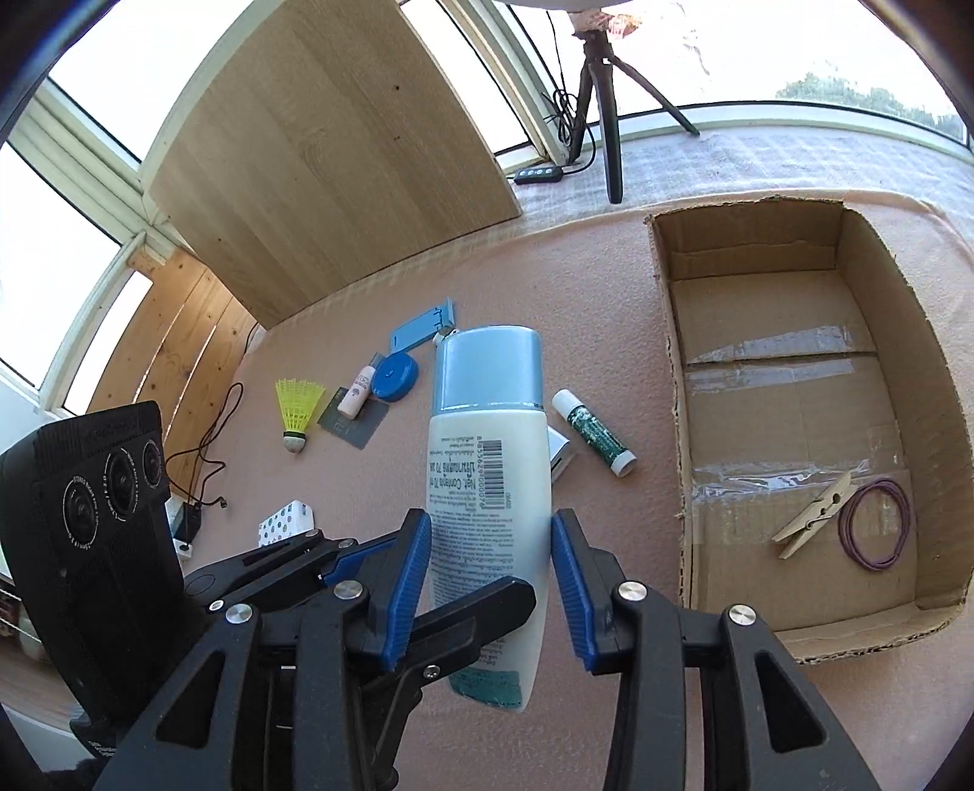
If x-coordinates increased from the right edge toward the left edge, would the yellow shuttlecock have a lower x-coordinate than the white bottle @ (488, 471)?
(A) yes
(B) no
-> B
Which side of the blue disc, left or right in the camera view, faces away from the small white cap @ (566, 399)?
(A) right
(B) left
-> B
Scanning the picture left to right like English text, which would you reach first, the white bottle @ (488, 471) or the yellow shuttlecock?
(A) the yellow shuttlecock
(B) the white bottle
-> A
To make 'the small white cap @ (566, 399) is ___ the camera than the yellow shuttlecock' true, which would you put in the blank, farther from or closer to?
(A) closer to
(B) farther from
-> A
